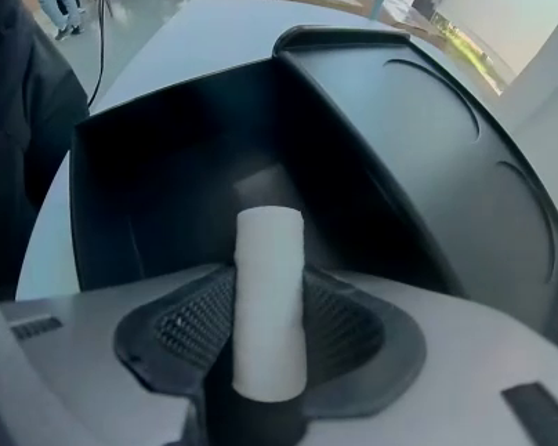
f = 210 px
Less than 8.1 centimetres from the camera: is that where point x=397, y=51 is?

no

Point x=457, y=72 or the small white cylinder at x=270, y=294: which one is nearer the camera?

The small white cylinder at x=270, y=294, I think.

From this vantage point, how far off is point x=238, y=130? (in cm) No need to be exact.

I'd estimate 15 centimetres.

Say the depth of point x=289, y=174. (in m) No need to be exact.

Maybe 0.15 metres.

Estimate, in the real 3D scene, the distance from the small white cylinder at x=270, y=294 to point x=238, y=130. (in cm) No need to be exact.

About 12 centimetres.

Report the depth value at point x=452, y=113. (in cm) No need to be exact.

11 centimetres.

